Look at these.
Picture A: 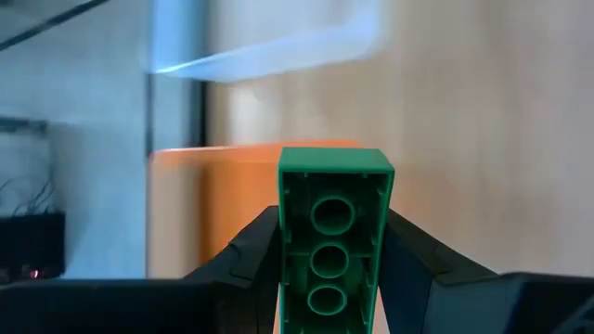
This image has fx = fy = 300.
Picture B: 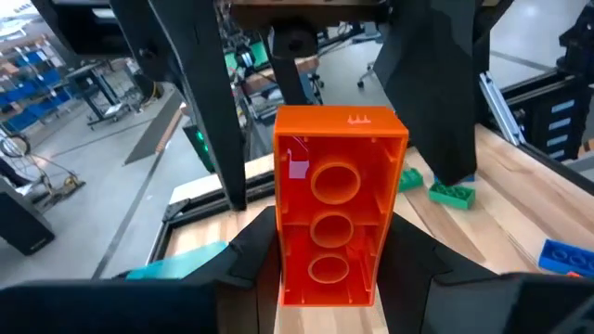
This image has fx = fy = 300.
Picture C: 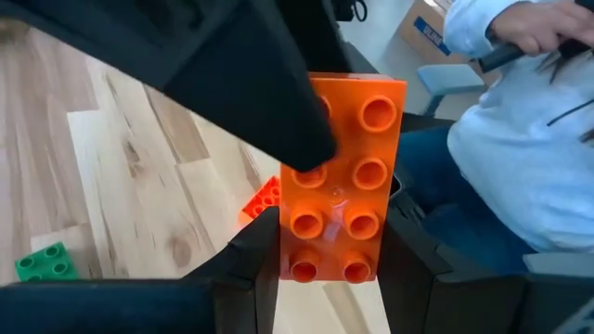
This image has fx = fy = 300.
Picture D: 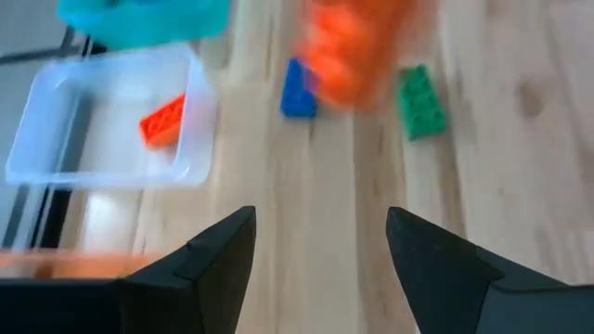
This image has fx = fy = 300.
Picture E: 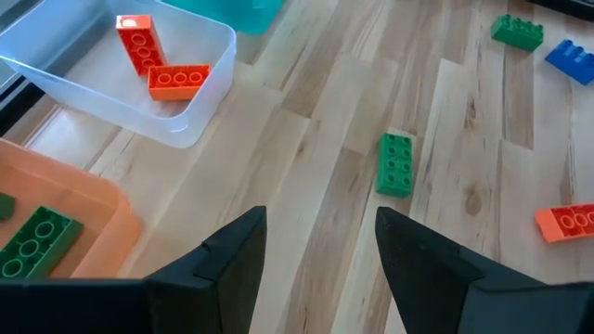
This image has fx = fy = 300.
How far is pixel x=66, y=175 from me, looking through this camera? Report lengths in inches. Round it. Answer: 10 inches
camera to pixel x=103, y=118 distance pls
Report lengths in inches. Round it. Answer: 12 inches
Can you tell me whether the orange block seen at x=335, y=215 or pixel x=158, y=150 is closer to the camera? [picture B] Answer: The orange block seen at x=335, y=215
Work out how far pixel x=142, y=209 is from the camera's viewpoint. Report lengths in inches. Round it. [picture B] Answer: 99 inches
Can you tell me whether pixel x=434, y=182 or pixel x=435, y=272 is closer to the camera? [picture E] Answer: Pixel x=435, y=272
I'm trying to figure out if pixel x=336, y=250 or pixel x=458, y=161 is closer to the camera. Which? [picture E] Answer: Pixel x=336, y=250
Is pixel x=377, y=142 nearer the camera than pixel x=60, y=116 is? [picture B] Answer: Yes
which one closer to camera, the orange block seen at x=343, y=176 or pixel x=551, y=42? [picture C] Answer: The orange block seen at x=343, y=176
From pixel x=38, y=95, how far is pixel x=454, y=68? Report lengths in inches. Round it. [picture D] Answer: 16 inches
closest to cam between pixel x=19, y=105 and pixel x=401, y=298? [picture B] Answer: Pixel x=401, y=298
